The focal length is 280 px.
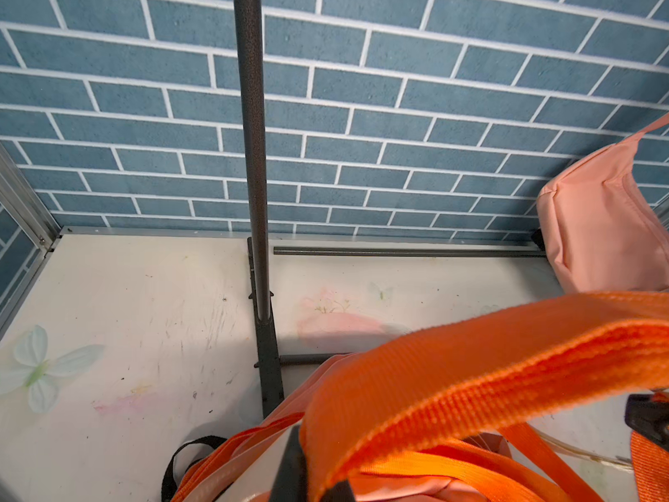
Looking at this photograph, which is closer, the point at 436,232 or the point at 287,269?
the point at 287,269

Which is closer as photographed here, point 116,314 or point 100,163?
point 116,314

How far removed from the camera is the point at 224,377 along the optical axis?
13.26 inches

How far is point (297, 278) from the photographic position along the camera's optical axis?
45.9 centimetres

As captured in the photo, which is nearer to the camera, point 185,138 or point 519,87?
point 185,138

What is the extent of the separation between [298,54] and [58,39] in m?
0.261

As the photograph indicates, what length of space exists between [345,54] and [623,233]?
1.597ft

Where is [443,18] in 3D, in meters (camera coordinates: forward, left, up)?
(0.345, -0.120, 0.243)

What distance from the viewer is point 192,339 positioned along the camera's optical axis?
1.175 ft

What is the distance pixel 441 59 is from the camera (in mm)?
376

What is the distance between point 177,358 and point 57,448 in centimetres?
13.4

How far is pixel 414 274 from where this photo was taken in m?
0.517

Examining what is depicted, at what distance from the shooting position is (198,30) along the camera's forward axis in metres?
0.312

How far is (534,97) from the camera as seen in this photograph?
442 millimetres

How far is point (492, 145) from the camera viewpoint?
486 millimetres

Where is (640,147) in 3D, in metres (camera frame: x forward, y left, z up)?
(0.538, -0.514, 0.161)

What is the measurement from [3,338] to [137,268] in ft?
0.545

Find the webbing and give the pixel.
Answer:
[483,369]
